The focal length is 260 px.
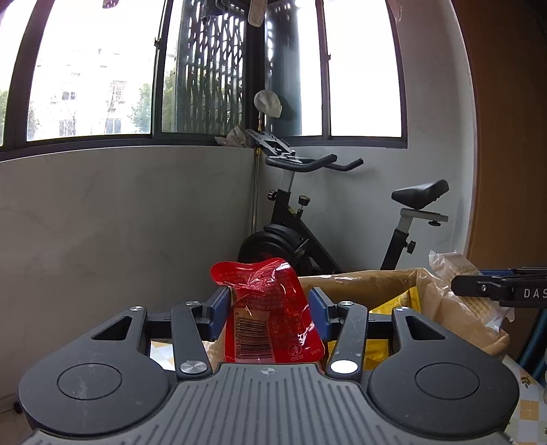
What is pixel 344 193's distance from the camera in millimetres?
1339

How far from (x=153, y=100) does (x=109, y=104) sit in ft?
0.795

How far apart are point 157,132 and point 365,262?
1.297 metres

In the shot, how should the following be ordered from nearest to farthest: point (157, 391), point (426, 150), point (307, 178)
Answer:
point (157, 391) → point (426, 150) → point (307, 178)

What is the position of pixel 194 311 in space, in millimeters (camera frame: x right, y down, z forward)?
(-31, 33, 102)

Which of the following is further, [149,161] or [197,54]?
[197,54]

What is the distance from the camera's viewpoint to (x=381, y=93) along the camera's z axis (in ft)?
3.968

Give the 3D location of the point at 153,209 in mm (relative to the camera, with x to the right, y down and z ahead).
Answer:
(-531, -103, 1095)

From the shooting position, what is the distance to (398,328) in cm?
7.8

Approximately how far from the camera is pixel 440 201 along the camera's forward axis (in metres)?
1.011

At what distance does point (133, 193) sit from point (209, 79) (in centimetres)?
99.6

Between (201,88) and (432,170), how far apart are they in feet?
4.722

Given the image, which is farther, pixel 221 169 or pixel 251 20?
pixel 221 169

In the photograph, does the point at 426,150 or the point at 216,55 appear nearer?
the point at 426,150

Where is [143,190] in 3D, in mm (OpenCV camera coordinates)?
(-560, -185, 1037)

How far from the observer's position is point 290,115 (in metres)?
1.599

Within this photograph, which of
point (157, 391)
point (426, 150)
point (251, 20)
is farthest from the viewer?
point (426, 150)

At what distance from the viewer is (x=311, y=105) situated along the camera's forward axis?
149.3 centimetres

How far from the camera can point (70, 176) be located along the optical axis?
754mm

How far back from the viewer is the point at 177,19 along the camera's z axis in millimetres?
1105

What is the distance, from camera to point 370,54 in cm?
117.0

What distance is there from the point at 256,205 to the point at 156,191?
70.8 centimetres

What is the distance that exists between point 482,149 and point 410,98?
73.1 centimetres
